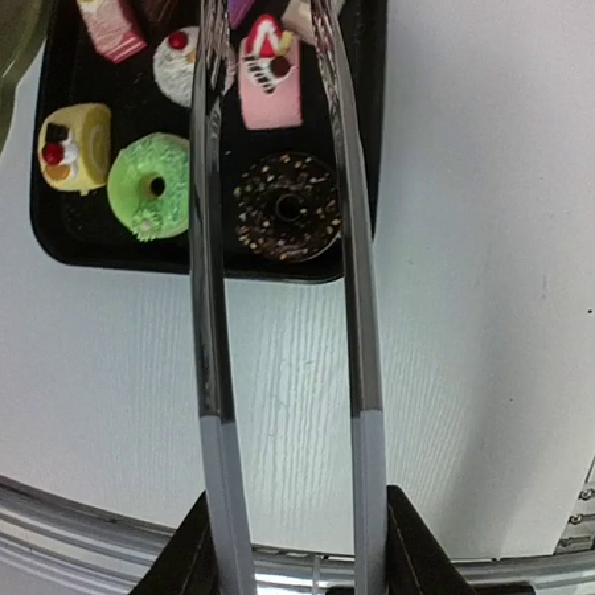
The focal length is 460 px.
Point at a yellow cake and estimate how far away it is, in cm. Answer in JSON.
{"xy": [74, 142], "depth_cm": 25.0}
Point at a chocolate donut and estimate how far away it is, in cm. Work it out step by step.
Pixel: (286, 195)
Edges: (285, 154), (289, 261)
Apparent size = sqrt((289 - 285)^2 + (261 - 154)^2) = 107 px
True size ≈ 6.4 cm
Distance = focal length * true size / apparent size = 460 * 6.4 / 107 = 27.5 cm
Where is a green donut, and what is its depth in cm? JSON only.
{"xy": [148, 177], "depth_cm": 27.3}
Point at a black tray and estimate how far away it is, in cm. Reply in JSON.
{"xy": [78, 230], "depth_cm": 30.7}
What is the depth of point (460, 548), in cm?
33.4
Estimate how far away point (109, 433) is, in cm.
33.4
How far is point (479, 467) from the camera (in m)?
0.32
